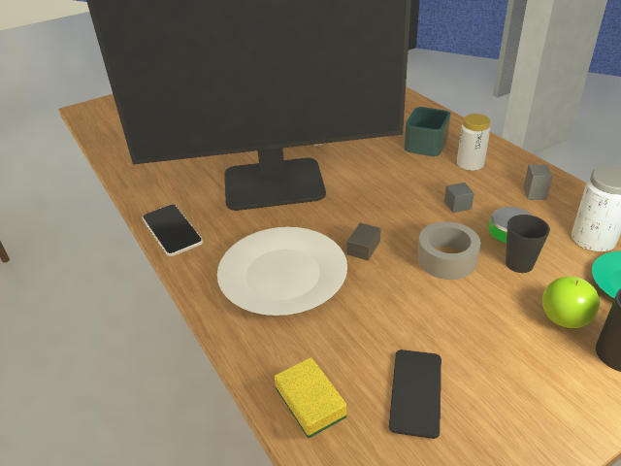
Please give distance of the sponge at (310,397) from the cup at (522,248). about 46.0 centimeters
Pick the nearer of the cup at (522,248) and the sponge at (310,397). the sponge
Tell which is farther away: the surface at (421,383) or the surface at (397,81). the surface at (397,81)
Check whether the block at (538,182) lies at a greater depth than the surface at (518,241). yes
The block at (538,182) is how far from the box at (363,241)? about 40.3 centimeters
Could you work out the distance between the surface at (397,81) and the surface at (431,258)? about 39.3 centimeters
